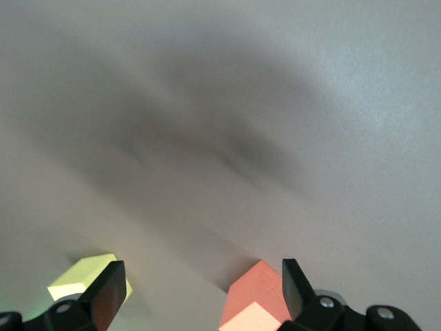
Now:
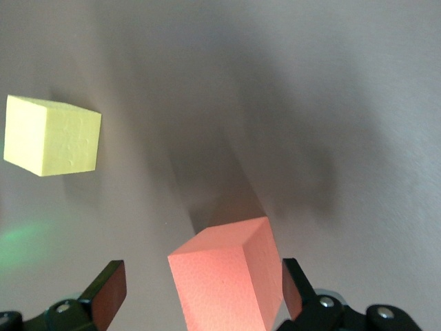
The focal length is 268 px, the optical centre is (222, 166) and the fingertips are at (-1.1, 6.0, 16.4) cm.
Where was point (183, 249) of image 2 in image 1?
[225, 316]
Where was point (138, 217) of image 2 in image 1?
[182, 304]
